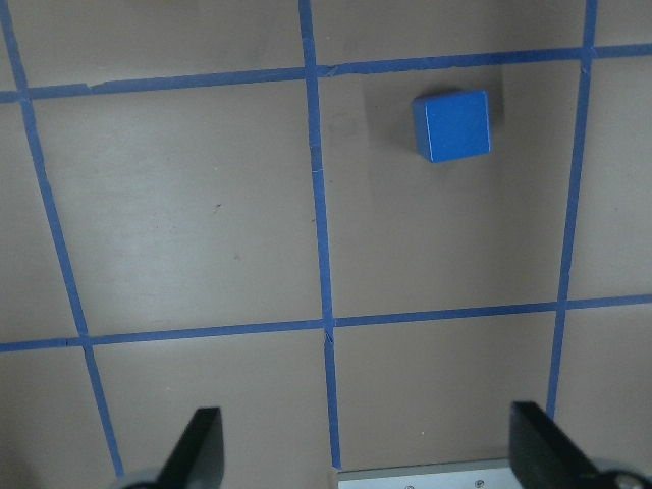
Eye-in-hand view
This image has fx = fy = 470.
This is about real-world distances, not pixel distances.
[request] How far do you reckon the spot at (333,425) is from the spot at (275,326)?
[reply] The spot at (333,425) and the spot at (275,326) sit about 5 inches from each other.
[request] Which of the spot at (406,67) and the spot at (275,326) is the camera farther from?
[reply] Comparing the spot at (275,326) and the spot at (406,67), the more distant object is the spot at (275,326).
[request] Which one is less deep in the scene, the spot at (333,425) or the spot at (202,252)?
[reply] Between the spot at (333,425) and the spot at (202,252), the lens is nearest to the spot at (202,252).
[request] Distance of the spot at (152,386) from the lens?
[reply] Judging by eye, the spot at (152,386) is 19 inches from the camera.
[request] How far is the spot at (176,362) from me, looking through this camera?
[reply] The camera sees the spot at (176,362) at a depth of 19 inches.
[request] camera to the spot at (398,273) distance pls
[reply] Along the camera's viewing axis, the spot at (398,273) is 18 inches out.
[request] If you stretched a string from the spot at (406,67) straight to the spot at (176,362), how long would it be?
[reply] The distance of the spot at (406,67) from the spot at (176,362) is about 14 inches.
